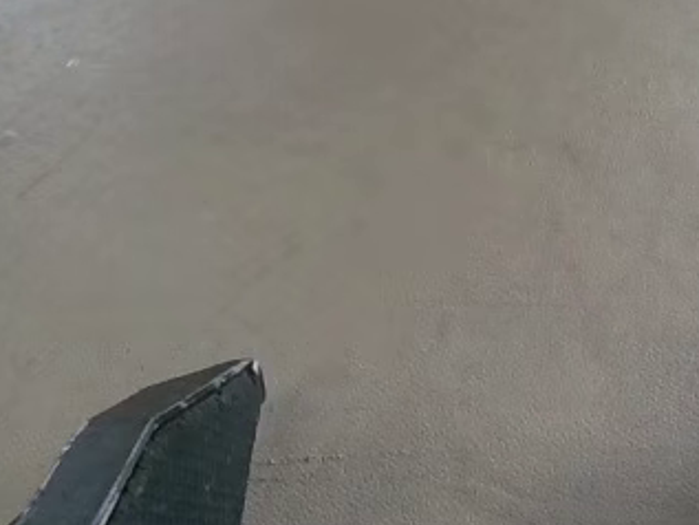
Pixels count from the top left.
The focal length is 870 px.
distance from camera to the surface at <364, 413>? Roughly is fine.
Roughly 11 cm.

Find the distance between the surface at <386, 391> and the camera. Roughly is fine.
Looks like 11 cm.

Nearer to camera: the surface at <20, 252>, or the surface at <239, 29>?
The closer one is the surface at <20, 252>.

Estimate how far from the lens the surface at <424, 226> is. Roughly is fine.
Approximately 13 cm.

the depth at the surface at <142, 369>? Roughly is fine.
About 12 cm from the camera.

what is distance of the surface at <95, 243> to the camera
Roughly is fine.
Its depth is about 14 cm.

